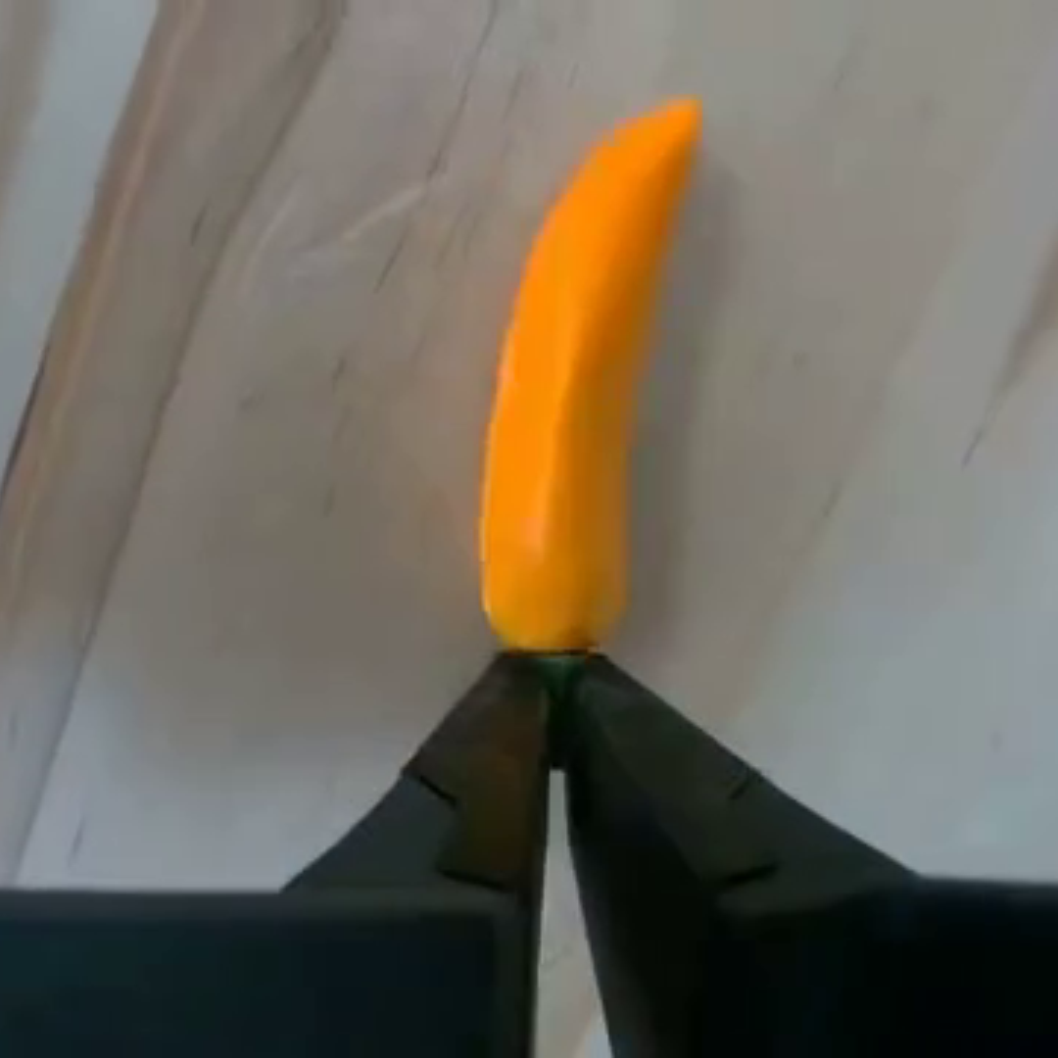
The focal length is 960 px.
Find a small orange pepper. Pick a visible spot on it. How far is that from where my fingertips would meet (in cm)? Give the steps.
Where the fingertips would meet: at (561, 703), depth: about 11.0 cm
Small orange pepper: at (556, 480), depth: about 8.9 cm
Ahead = object depth - fingertip depth = 8.9 - 11.0 = -2.1 cm
Right of the fingertips: about -0.2 cm
Down from the fingertips: about -2.4 cm
Distance = sqrt(ahead^2 + right^2 + down^2) = sqrt((-2.1)^2 + (-0.2)^2 + (-2.4)^2) = 3.2 cm
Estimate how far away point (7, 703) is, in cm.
8.9
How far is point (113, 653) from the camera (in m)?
0.090
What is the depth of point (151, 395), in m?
0.085
